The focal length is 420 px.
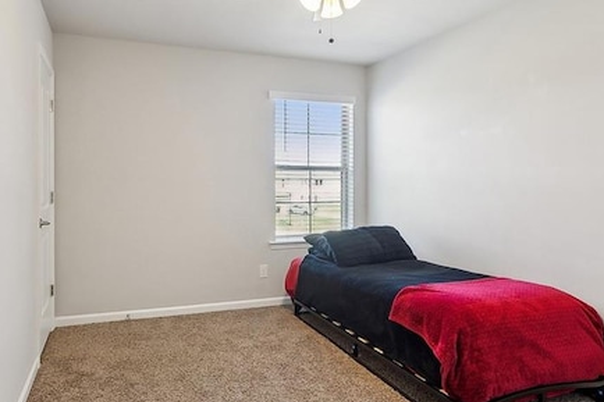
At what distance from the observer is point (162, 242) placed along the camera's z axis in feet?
11.9

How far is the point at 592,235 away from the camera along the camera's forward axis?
265cm

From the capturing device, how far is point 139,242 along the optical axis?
3.55 m

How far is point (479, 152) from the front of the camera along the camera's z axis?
11.0ft

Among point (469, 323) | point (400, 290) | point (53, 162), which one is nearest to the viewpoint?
point (469, 323)

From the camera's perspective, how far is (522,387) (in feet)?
7.24

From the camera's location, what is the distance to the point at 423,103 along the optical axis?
386cm

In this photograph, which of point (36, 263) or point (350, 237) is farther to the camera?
point (350, 237)

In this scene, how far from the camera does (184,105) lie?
3.68 meters

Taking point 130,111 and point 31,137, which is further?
point 130,111

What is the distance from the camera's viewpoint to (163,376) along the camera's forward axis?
2.56 meters

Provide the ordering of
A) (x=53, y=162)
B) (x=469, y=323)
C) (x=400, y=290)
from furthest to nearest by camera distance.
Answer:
1. (x=53, y=162)
2. (x=400, y=290)
3. (x=469, y=323)

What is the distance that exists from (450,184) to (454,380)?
186 cm

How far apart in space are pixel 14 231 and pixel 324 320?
2.31 metres

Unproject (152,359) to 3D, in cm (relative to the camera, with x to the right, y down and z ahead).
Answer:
(-101, 107, 277)

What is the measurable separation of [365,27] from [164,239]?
2.45 metres

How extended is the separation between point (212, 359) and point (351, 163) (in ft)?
8.28

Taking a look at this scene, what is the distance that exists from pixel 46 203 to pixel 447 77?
130 inches

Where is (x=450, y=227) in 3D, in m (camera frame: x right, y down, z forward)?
(1.18, 0.21, 3.63)

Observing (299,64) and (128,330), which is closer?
(128,330)

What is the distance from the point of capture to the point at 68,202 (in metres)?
3.28

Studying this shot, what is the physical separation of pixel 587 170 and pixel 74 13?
3482 mm

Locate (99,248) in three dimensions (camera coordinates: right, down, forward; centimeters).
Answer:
(-172, 40, 341)
